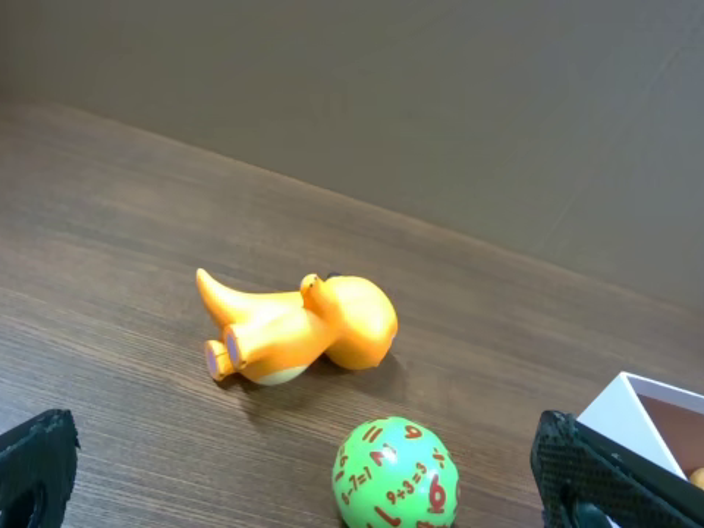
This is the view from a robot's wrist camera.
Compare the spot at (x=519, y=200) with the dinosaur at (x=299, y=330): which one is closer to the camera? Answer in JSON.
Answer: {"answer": "dinosaur at (x=299, y=330)"}
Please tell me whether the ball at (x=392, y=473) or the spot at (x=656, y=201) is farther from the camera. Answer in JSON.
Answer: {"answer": "spot at (x=656, y=201)"}
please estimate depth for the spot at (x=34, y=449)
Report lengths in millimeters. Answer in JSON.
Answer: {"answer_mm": 76}
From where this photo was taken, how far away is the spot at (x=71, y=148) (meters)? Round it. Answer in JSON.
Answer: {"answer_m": 0.50}
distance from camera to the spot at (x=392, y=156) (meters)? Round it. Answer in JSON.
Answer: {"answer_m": 0.61}
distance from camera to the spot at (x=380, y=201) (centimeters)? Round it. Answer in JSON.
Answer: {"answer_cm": 64}
